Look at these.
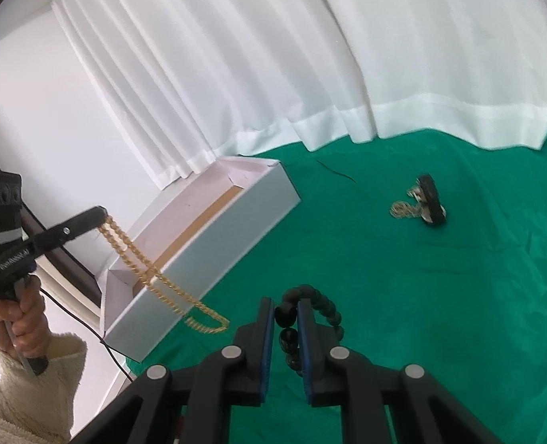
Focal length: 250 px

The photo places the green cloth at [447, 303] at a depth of 20.4 cm.
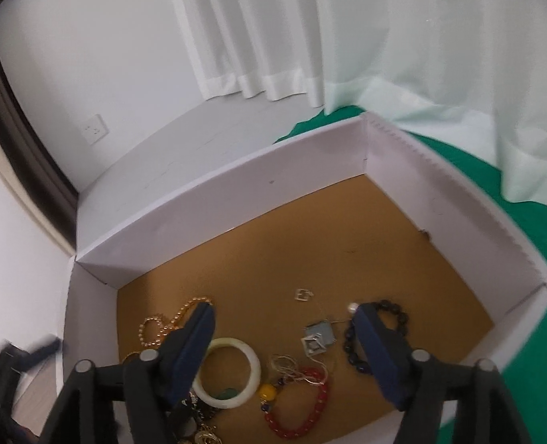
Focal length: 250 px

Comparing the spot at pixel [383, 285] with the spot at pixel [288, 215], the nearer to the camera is the spot at pixel [383, 285].
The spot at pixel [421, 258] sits 22.3 cm from the camera.
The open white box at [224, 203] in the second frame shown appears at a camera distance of 31.7 cm.
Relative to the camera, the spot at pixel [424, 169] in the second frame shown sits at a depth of 23.1 cm.
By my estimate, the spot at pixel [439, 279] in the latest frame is 20.5 cm from the camera.
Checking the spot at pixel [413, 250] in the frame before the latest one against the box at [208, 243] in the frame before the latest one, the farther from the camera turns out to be the box at [208, 243] in the frame before the latest one.
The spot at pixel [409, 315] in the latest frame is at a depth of 19.1 cm.
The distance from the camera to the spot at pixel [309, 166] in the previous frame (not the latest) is 55.5 cm.
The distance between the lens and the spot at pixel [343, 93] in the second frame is 45.4 cm.
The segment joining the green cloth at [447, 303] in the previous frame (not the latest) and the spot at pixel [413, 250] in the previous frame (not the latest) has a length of 8.8 cm.
